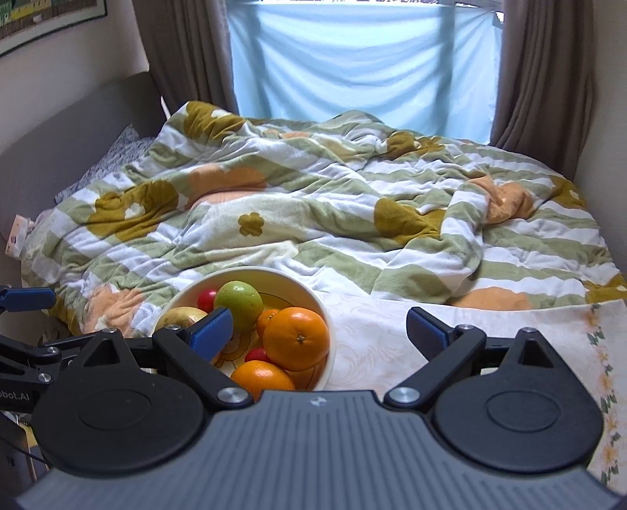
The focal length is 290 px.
1. Is the orange at column 297, row 340 less than 2 cm in width?
A. Yes
B. No
B. No
2. What should the robot do to move the orange at column 297, row 340 to where the pale floral cloth at column 375, row 356 is? Give the distances along the camera's left/right, up/down and forward/back.
A. 7.5 cm right; 3.7 cm down; 4.9 cm forward
B. 7.5 cm left; 3.7 cm up; 4.9 cm forward
C. 7.5 cm right; 3.7 cm up; 4.9 cm forward
D. 7.5 cm left; 3.7 cm down; 4.9 cm forward
A. 7.5 cm right; 3.7 cm down; 4.9 cm forward
